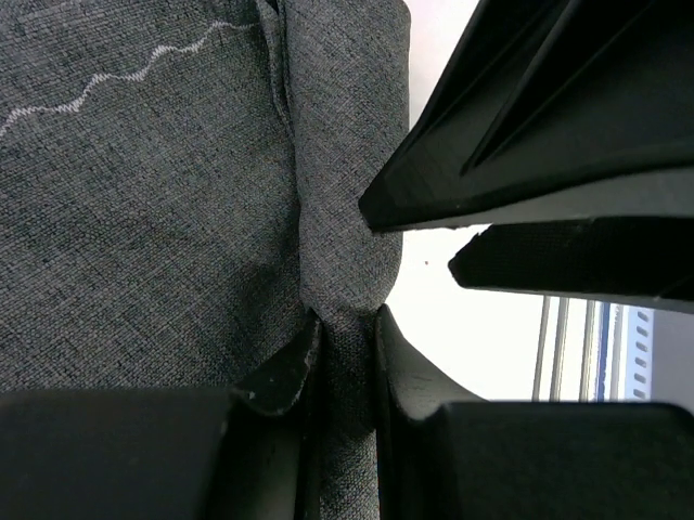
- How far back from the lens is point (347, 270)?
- 12.9 centimetres from the camera.
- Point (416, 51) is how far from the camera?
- Estimated at 20.0 centimetres.
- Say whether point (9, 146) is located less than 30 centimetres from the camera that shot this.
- yes
